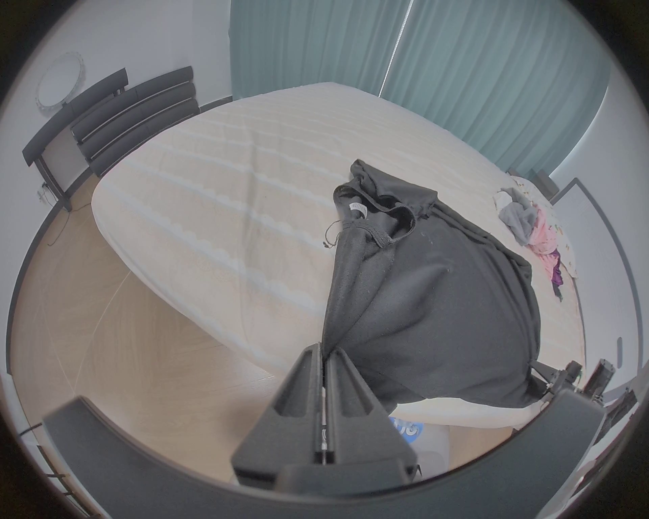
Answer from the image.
- range to the spot at x=331, y=152: 34.4 cm.
- the spot at x=359, y=349 camera depth: 15.9 cm.
- the spot at x=307, y=185 distance to camera: 27.7 cm.
- z offset the spot at x=284, y=152 from the spot at x=272, y=352: 15.3 cm.
